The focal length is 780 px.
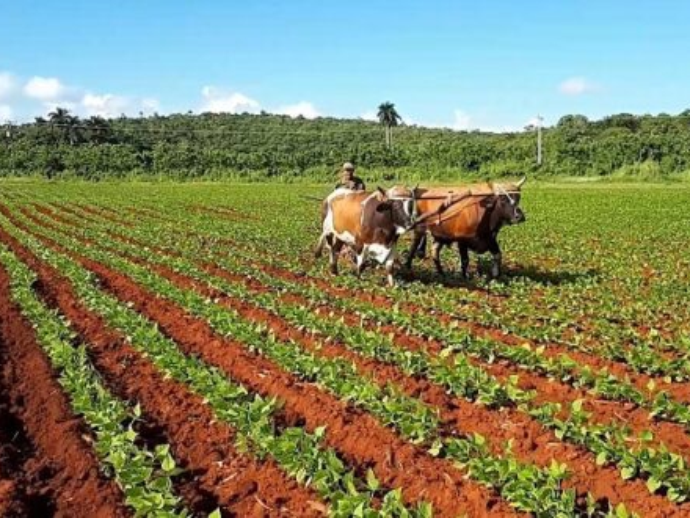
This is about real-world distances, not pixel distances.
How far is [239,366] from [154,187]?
5855 centimetres

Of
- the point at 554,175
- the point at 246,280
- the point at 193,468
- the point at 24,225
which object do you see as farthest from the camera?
the point at 554,175

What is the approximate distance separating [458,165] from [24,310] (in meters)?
60.2

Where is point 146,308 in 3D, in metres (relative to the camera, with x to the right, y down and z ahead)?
(-3.04, 0.76, 12.29)

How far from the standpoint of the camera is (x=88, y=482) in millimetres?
5941

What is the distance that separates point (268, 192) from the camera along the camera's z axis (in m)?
54.0

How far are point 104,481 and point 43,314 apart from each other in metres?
6.00

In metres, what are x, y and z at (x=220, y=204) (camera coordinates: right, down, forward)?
(-6.46, -2.82, 41.29)

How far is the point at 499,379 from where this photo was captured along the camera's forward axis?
8.09m

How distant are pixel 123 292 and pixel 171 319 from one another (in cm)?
266

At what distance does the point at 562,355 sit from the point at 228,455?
401 cm

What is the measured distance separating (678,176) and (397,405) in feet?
179

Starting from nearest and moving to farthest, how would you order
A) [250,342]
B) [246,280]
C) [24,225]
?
[250,342], [246,280], [24,225]

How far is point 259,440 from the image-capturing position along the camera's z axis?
6.38m

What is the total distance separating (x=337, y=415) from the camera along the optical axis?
280 inches

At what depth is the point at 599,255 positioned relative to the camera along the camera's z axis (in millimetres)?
18663

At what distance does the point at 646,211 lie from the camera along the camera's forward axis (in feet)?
100

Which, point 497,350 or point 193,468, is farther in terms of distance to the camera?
point 497,350

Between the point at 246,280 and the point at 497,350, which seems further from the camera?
the point at 246,280

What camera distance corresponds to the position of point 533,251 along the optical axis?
64.4ft

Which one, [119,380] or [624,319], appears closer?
[119,380]

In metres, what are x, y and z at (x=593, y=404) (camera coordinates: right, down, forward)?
(2.35, 1.37, 7.24)

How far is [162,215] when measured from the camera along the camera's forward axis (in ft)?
110
